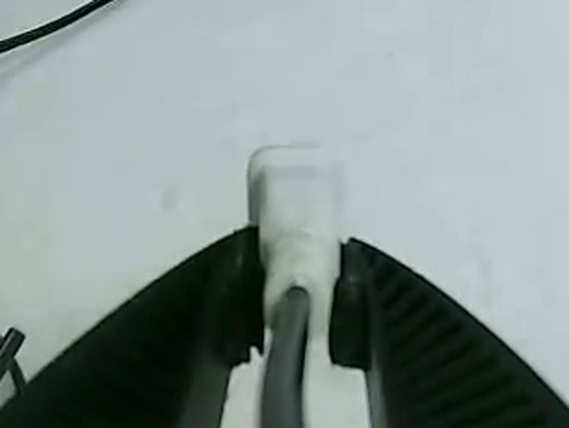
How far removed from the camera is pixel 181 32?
324mm

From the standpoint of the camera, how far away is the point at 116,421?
0.093 meters

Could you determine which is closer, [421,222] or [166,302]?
[166,302]

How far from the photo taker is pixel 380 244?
0.256 m

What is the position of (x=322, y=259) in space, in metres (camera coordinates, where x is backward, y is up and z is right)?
(-0.127, -0.007, 0.006)

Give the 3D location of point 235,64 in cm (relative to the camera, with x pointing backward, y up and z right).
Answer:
(-30.9, 5.5, -1.8)

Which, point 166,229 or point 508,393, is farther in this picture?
point 166,229

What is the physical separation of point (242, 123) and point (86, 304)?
0.261ft

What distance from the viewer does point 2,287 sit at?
0.270 m

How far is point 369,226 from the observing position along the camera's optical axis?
0.260 m

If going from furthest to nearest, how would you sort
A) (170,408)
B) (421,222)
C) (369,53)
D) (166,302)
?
1. (369,53)
2. (421,222)
3. (166,302)
4. (170,408)

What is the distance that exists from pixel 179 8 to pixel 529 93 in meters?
0.142

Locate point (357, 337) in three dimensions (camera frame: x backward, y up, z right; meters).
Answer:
(-0.122, -0.017, 0.010)

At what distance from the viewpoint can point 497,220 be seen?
10.01 inches

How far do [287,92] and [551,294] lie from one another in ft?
0.376

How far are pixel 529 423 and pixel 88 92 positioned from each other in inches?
9.91

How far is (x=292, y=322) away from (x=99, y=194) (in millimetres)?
180

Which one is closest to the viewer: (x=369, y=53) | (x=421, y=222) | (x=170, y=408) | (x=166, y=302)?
(x=170, y=408)

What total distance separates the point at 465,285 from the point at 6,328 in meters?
0.137

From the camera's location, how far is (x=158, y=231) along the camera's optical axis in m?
0.272

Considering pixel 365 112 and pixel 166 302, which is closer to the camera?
pixel 166 302

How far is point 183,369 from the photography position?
0.338ft

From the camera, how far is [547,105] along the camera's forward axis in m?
0.275
